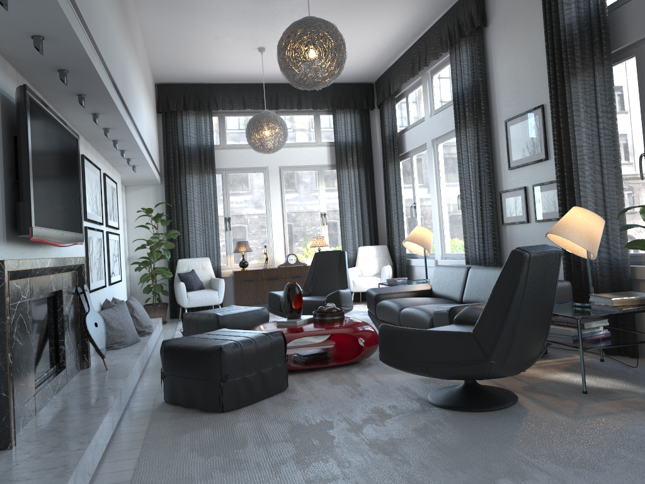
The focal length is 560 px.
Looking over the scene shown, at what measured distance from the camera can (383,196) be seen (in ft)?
28.2

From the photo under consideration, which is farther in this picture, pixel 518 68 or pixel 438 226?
pixel 438 226

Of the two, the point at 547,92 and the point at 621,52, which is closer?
the point at 621,52

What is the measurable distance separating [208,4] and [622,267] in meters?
4.31

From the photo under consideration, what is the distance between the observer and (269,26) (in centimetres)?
610

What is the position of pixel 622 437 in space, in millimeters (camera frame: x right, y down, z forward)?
(1251, 908, 2326)

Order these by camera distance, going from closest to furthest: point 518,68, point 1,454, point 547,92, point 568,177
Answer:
point 1,454, point 568,177, point 547,92, point 518,68

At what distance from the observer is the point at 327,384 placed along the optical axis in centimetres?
352

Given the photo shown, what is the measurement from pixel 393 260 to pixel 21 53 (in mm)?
6203

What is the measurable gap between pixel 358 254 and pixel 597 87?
15.6ft

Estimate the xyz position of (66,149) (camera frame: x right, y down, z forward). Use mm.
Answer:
(-1536, -423, 3347)

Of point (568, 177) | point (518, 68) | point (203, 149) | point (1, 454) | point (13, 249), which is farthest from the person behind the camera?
point (203, 149)

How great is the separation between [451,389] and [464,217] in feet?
10.3

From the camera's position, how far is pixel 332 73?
155 inches

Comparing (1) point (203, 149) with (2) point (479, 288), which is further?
(1) point (203, 149)

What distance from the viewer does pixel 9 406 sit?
2264 millimetres

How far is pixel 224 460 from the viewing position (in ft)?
7.83

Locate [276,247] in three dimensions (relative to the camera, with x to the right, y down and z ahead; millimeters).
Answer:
(-670, 407, 8190)

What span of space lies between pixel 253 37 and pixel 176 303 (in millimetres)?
3728

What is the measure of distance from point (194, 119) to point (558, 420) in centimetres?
648

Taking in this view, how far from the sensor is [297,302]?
4.39m

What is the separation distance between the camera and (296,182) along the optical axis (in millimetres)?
8324

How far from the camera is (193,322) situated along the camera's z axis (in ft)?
15.8
